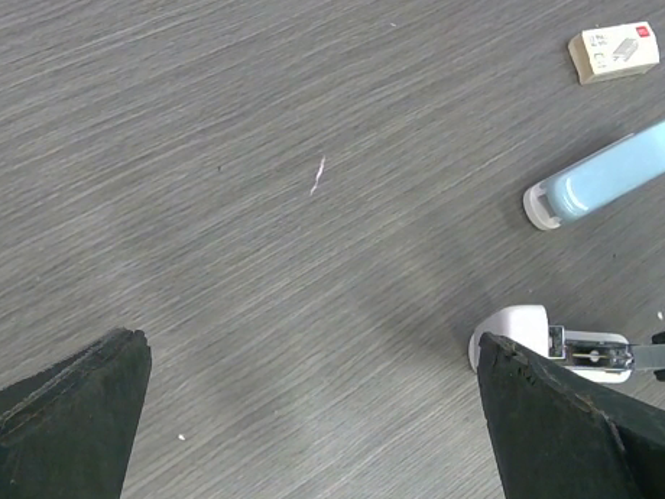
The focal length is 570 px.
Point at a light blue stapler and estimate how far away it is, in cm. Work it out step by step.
Pixel: (620, 171)
Opposite edges: (602, 150), (625, 193)
Span in pixels = sqrt((625 - 602)^2 + (193 - 150)^2) = 49 px
Actual span: about 2.8 cm
Distance from the camera = focal length * actual span / span in pixels = 570 * 2.8 / 49 = 32.6 cm
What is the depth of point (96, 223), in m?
0.291
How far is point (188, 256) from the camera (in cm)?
30.0
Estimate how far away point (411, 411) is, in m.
0.315
